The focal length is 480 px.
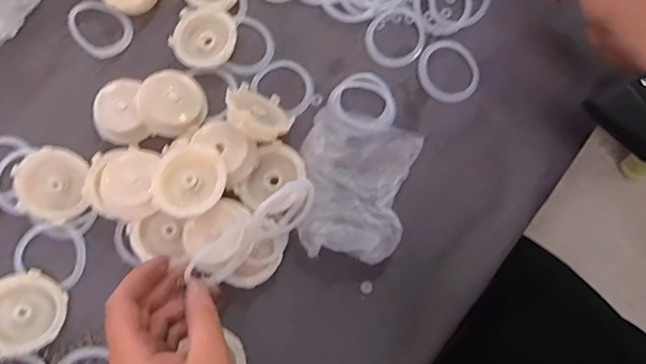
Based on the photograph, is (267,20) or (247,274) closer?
(247,274)

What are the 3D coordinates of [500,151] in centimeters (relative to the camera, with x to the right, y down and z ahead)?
(14.8, -2.6, 39.9)

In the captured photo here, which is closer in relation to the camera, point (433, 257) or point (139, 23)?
point (433, 257)

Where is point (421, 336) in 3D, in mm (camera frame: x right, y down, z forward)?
(74, 115, 358)

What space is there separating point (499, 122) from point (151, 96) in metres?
0.285

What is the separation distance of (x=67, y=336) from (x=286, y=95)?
0.817ft

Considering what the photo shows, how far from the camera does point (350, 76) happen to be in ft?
1.350

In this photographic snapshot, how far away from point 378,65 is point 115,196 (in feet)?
0.787

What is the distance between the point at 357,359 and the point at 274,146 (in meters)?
0.173

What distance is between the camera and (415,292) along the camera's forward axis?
0.367m

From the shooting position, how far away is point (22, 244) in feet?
1.205

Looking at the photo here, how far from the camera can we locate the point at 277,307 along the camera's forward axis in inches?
14.33

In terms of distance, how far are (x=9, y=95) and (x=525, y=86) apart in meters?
0.442

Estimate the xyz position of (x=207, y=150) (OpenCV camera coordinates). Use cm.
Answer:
(-8.4, -2.3, 34.9)

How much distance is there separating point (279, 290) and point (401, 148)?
0.145m

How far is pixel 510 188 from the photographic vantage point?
1.279 ft

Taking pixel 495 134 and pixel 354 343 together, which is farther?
pixel 495 134

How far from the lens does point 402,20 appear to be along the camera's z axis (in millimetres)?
430

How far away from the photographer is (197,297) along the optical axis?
0.286m

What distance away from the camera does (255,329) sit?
14.10 inches

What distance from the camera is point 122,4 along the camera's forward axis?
0.413 m
